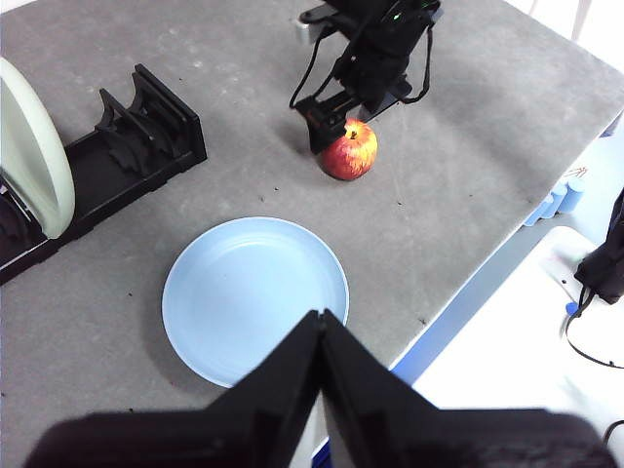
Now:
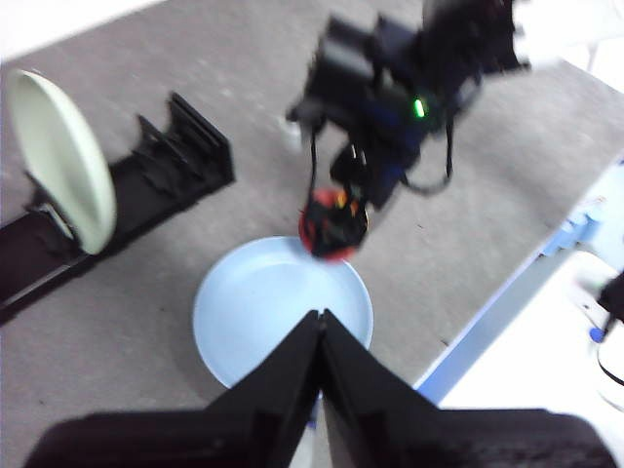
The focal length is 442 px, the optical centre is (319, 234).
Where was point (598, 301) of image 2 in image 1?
[575, 276]
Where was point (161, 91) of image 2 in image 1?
[128, 63]
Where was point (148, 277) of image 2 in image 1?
[115, 261]
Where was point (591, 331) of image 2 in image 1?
[567, 305]
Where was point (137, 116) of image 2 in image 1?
[101, 90]
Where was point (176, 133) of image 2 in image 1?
[144, 107]
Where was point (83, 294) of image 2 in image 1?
[46, 280]
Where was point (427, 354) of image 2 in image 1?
[405, 334]
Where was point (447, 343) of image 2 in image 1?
[424, 322]
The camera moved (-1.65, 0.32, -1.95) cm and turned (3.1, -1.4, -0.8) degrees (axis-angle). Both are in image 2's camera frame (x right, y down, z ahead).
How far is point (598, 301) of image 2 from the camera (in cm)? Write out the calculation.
Same point in image 1: (575, 276)
Lens distortion: small
Without the rotation = (575, 276) rotated by (-3.1, 1.4, 0.8) degrees = (591, 305)
Parallax in x = 591 - 598 = -7 px, too small to triangulate
Estimated depth ~ 55.7 cm
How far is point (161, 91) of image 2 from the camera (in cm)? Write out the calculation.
Same point in image 1: (128, 63)
Lens distortion: small
Without the rotation = (128, 63) rotated by (-3.1, 1.4, 0.8) degrees = (146, 89)
Parallax in x = 146 - 161 = -15 px
Pixels from centre = 146 - 319 = -173 px
Depth = (focal length * move right - pixels from centre * move ahead) / parallax = (442 * (-1.65) - (-173) * (-1.95)) / (-15) = (-729.3 - 337.35) / (-15) = -1066.65 / (-15) = 71.1 cm
